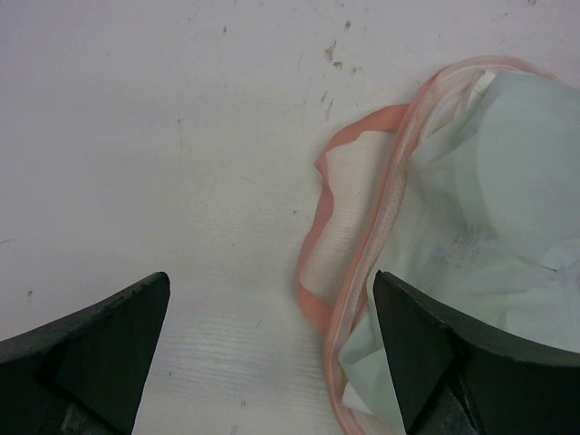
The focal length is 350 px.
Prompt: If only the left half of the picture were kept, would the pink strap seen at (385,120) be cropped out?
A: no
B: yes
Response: B: yes

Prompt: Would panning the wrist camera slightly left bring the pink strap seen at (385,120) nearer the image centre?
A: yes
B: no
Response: B: no

